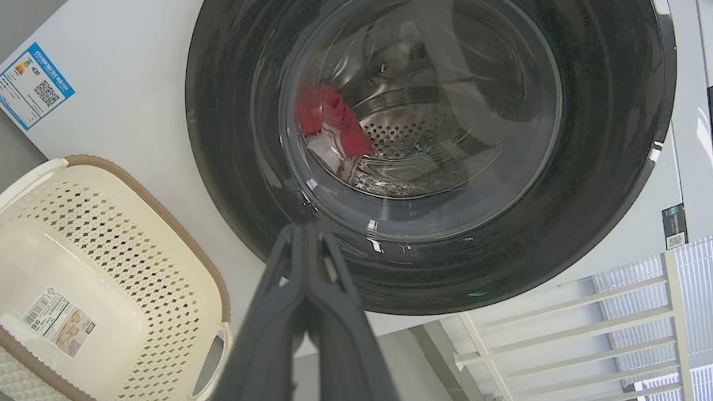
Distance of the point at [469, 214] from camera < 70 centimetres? Yes
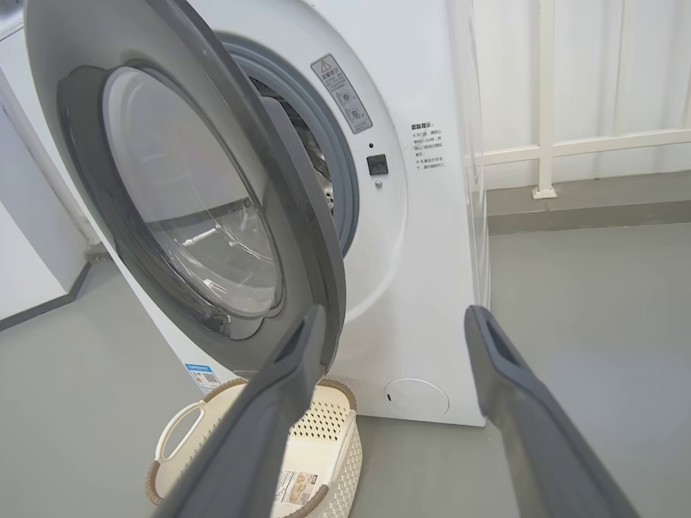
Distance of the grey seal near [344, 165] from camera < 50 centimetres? Yes
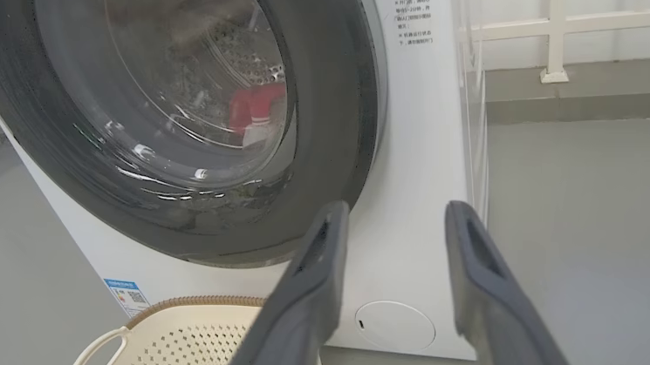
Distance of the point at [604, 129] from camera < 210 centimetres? Yes
